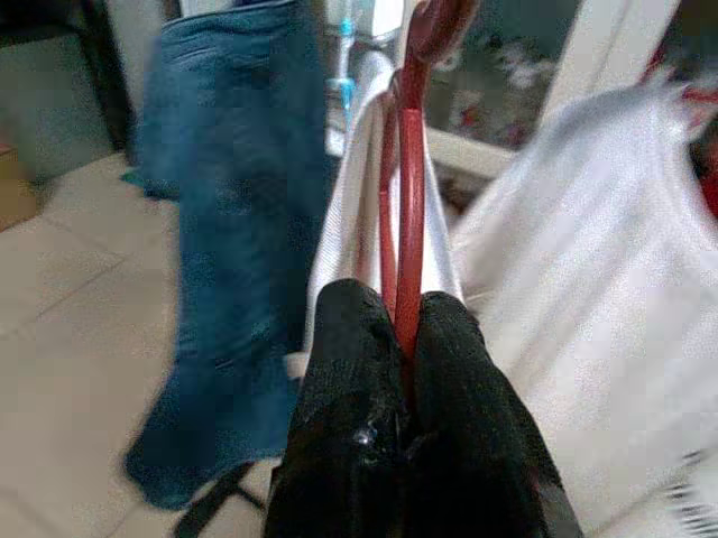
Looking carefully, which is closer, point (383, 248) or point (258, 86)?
point (383, 248)

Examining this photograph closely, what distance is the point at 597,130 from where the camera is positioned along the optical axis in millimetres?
356

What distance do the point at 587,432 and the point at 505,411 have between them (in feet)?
1.177

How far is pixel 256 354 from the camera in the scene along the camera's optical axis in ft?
1.002

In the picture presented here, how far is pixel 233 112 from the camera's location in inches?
10.48

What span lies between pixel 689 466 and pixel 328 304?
335mm

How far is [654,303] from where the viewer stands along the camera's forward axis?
30.1 cm

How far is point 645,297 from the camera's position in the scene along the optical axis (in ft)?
1.004

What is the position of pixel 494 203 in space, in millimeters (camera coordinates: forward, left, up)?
(434, -132, 60)

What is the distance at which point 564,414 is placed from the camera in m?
0.374

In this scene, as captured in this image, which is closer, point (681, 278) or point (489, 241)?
point (681, 278)

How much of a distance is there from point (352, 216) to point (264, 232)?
0.161 metres

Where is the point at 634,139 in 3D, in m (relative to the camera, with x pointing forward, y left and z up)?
(0.325, -0.201, 0.091)

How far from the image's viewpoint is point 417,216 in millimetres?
88

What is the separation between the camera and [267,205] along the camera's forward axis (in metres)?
0.293

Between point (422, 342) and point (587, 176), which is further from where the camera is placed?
point (587, 176)

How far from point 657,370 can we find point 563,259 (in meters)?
0.109
